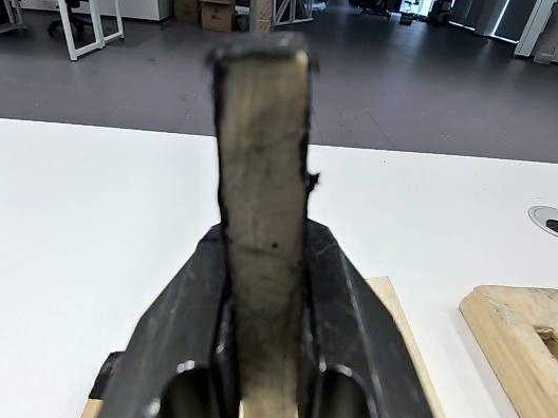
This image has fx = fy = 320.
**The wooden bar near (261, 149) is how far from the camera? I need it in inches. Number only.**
2.0

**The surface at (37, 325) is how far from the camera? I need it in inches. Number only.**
7.3

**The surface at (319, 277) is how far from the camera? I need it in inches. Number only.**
2.6

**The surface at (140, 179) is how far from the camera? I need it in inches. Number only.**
12.1

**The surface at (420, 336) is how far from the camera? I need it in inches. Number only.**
8.0

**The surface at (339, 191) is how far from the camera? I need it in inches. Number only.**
12.9

